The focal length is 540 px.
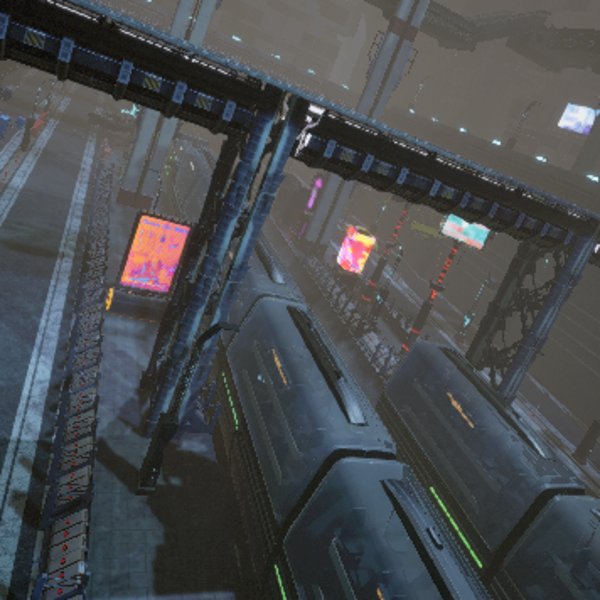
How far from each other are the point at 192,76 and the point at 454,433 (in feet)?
46.7

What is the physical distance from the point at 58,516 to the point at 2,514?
1.35m

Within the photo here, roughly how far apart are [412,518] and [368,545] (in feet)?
7.79

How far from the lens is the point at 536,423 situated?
101 ft

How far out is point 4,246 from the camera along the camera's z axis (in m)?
26.9

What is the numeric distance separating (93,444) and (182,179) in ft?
92.1

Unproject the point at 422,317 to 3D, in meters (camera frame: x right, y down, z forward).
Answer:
(7.17, 0.88, 30.74)

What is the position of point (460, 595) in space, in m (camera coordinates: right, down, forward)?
(2.95, 5.24, 10.03)

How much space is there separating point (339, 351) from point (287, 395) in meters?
15.5

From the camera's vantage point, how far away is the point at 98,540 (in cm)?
1499

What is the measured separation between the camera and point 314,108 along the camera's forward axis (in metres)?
18.1

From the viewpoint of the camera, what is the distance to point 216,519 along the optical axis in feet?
55.2

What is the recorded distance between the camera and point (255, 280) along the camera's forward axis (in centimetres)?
2534

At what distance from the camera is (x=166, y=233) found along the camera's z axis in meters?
36.4

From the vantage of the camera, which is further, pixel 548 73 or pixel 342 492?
pixel 548 73

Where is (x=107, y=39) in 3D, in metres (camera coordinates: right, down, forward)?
(-4.53, -6.25, 12.74)

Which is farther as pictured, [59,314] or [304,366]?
[59,314]

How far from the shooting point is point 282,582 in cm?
1357

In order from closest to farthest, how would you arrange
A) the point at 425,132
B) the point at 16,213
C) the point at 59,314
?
the point at 59,314 < the point at 16,213 < the point at 425,132

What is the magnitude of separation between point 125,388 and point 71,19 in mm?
12748

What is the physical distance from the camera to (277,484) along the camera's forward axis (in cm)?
1675

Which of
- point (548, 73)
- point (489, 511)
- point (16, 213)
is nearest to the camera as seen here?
point (489, 511)

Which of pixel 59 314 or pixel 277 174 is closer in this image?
pixel 277 174
